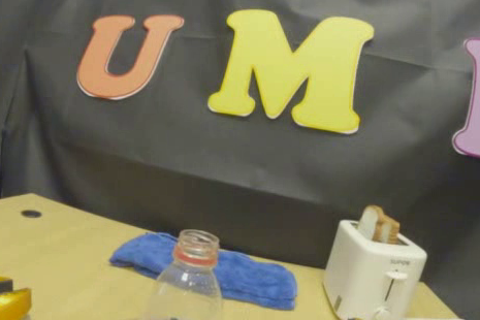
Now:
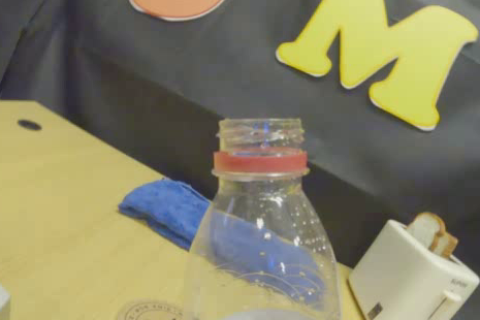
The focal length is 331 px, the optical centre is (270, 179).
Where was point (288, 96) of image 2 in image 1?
[228, 140]
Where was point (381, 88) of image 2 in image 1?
[301, 109]
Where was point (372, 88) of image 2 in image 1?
[293, 111]
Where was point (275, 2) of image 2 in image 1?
[195, 59]
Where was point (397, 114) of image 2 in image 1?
[322, 127]
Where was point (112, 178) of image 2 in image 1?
[102, 241]
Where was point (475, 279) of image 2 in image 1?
[420, 254]
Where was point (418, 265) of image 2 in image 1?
[358, 255]
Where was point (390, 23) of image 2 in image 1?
[293, 48]
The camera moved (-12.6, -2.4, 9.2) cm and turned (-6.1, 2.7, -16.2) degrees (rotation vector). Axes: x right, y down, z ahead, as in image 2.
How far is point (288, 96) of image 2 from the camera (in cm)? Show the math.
Same point in image 1: (228, 140)
Lens distortion: too large to triangulate
Depth ≈ 64.0 cm
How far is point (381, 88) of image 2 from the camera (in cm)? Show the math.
Same point in image 1: (301, 109)
Lens distortion: too large to triangulate
Depth ≈ 59.5 cm
